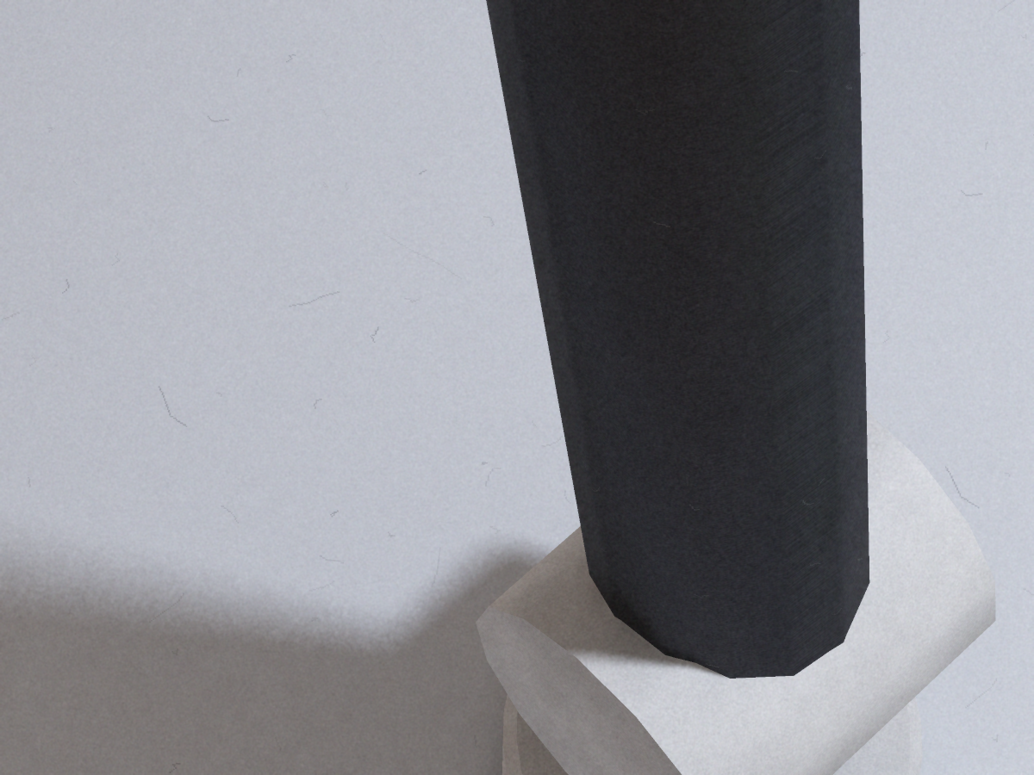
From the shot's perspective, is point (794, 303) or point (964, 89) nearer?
point (794, 303)

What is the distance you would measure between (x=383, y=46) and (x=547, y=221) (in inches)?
16.63

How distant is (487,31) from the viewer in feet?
3.37

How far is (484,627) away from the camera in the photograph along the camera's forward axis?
2.621 feet

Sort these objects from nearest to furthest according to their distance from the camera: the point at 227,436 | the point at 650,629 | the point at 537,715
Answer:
1. the point at 650,629
2. the point at 537,715
3. the point at 227,436

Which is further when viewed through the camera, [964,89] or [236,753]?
[964,89]

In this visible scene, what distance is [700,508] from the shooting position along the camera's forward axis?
2.240 feet

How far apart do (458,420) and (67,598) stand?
13.6cm

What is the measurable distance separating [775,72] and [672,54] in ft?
0.08

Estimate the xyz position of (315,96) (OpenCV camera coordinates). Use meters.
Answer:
(-0.068, -0.098, 1.015)

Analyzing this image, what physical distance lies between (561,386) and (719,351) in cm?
6.5

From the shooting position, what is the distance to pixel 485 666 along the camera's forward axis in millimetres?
928

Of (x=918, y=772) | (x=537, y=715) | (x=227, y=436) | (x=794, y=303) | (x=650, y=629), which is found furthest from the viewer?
(x=227, y=436)

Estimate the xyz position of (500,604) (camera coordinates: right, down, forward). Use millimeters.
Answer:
(-4, 56, 779)

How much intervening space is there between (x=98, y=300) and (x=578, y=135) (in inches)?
17.06

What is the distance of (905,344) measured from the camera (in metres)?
0.98

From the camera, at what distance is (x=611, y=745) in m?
0.78

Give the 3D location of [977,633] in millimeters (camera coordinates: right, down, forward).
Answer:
(123, 65, 801)

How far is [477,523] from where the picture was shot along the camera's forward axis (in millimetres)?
949

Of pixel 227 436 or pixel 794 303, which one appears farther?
pixel 227 436

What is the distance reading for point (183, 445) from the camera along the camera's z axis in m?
0.96

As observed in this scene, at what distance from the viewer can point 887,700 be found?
2.571 ft

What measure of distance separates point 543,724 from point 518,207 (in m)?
0.23
